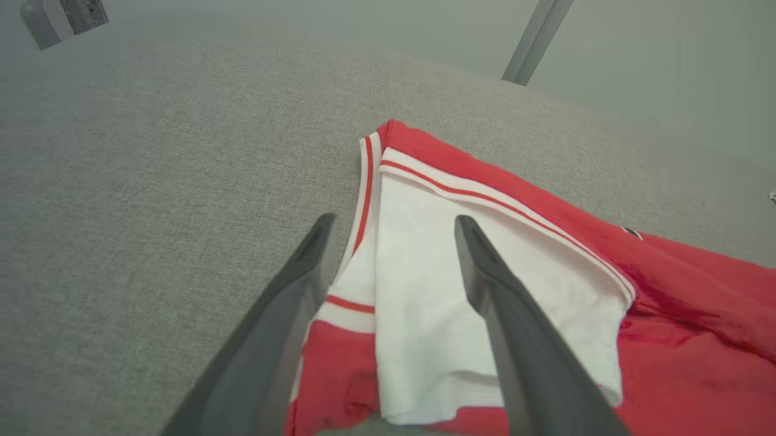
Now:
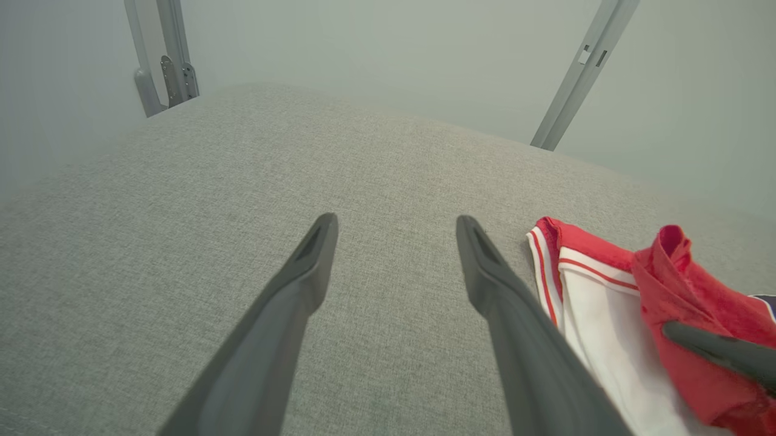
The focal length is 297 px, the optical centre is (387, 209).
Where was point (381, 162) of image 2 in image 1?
[325, 102]
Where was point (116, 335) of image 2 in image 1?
out of view
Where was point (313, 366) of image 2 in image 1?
hidden
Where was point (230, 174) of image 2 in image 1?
[117, 127]
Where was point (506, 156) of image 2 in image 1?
[476, 91]
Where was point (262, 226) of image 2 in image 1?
[159, 196]
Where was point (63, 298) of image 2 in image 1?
out of view
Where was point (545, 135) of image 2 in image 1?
[517, 71]
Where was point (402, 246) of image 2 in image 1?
[350, 209]
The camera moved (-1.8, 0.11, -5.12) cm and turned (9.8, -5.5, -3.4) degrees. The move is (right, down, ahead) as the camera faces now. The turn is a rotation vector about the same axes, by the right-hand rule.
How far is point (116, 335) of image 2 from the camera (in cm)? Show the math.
In image 1: out of view, so can't triangulate
Depth by eye ≈ 16.4 cm
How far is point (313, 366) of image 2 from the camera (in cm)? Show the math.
In image 1: hidden, so can't triangulate
Depth by eye ≈ 17.0 cm
